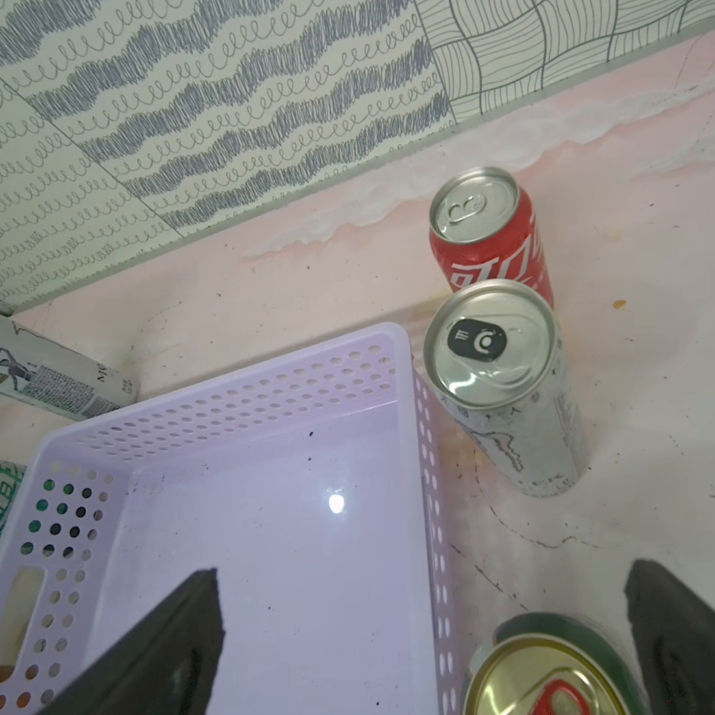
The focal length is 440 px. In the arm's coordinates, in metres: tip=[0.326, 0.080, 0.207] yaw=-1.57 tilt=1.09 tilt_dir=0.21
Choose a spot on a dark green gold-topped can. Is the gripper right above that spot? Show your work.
Dark green gold-topped can: at (552, 687)
Spot straight below the gripper: (507, 617)
Error right in the image ≈ 0.015 m
Error up in the image ≈ -0.018 m
Image right, in the arm's axes = (cos(yaw), sin(yaw)) = (cos(-1.57), sin(-1.57)) = (0.001, -1.000)
Image up, in the arm's axes = (-sin(yaw), cos(yaw)) = (1.000, 0.001)
Move = error right × image right + error up × image up = 0.015 × (0.001, -1.000) + (-0.018) × (1.000, 0.001) = (-0.018, -0.015) m
Target = tip + move = (0.326, 0.080) + (-0.018, -0.015) = (0.308, 0.065) m
Distance to move = √((-0.018)² + (-0.015)²) = 0.023 m
Lined up (within 0.02 m)? 0.023 ≥ 0.02, so no
